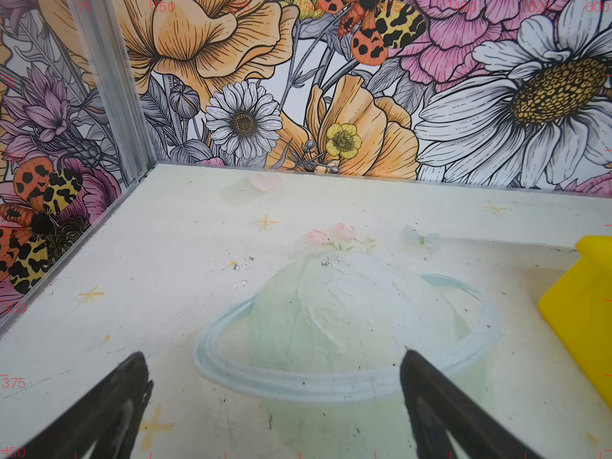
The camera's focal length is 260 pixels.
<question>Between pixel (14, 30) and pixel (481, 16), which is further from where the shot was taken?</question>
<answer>Seen from the camera, of pixel (481, 16) and pixel (14, 30) the further one is pixel (481, 16).</answer>
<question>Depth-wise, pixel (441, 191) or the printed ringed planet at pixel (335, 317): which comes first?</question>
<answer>When pixel (441, 191) and the printed ringed planet at pixel (335, 317) are compared by distance to the camera, the closer is the printed ringed planet at pixel (335, 317).</answer>
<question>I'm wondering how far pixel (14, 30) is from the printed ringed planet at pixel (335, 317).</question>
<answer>The 3D distance between the printed ringed planet at pixel (335, 317) and pixel (14, 30) comes to 42.2cm.</answer>
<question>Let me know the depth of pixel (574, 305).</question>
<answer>The distance from the camera to pixel (574, 305) is 24.4cm.</answer>
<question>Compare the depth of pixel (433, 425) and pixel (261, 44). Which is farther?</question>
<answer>Between pixel (261, 44) and pixel (433, 425), the one that lies farther from the camera is pixel (261, 44).</answer>
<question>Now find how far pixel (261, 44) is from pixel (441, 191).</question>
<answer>The Euclidean distance from pixel (441, 191) to pixel (261, 44) measures 34.3cm.</answer>
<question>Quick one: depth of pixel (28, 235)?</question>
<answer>The distance between the lens and pixel (28, 235) is 26.3cm.</answer>
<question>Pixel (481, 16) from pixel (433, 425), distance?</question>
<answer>A straight line from pixel (481, 16) to pixel (433, 425) would be 44.1cm long.</answer>
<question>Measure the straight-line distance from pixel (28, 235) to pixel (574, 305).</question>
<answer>The direct distance between pixel (28, 235) and pixel (574, 305) works out to 54.5cm.</answer>
